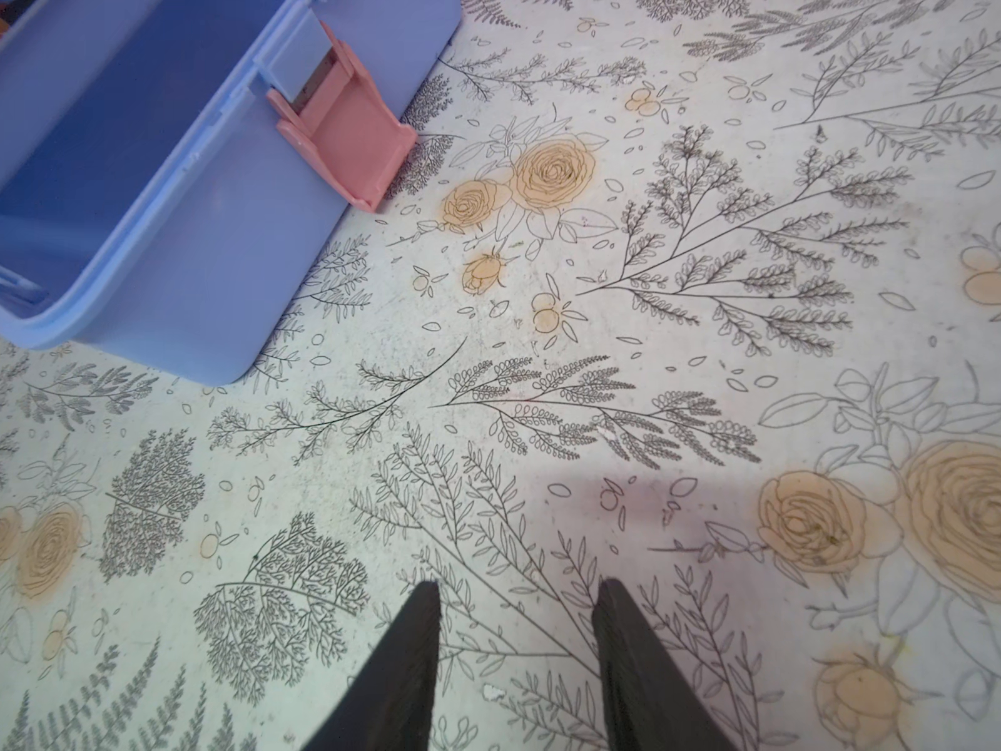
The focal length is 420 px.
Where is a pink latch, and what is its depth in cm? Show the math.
Pixel: (343, 129)
Edge pixels: (304, 159), (376, 88)
Size in pixels = √((376 - 304)² + (159 - 88)²) = 101 px
True size ≈ 4.8 cm
Depth = focal length × true size / size in pixels = 420 × 4.8 / 101 = 20.0 cm
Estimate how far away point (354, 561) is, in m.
0.154
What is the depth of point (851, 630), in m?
0.110
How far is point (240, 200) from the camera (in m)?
0.173
